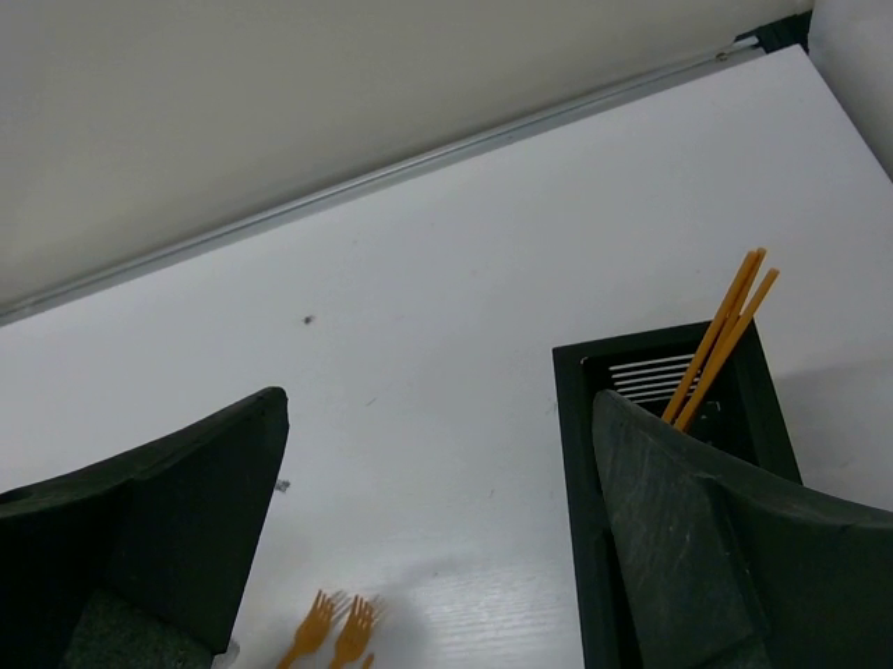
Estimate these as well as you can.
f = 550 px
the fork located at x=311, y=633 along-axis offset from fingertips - 0.9 centimetres
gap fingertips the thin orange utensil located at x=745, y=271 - 18.4 centimetres
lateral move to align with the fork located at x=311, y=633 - left by 10.8 centimetres
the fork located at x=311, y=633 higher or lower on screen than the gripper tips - lower
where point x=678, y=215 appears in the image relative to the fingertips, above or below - above
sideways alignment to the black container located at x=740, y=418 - right by 14.8 centimetres
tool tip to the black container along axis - 6.3 centimetres
